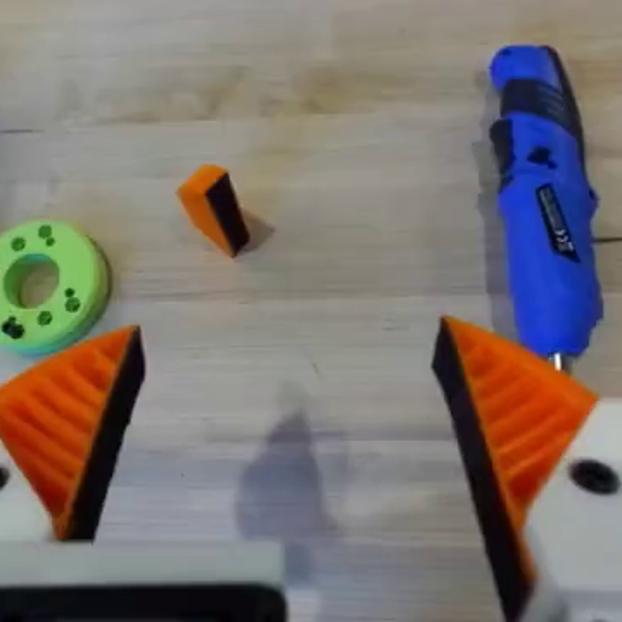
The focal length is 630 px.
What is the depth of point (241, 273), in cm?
41.5
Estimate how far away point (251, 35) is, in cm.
47.6
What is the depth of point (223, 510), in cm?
36.9
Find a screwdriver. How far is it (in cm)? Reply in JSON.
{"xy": [545, 192], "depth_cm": 36.5}
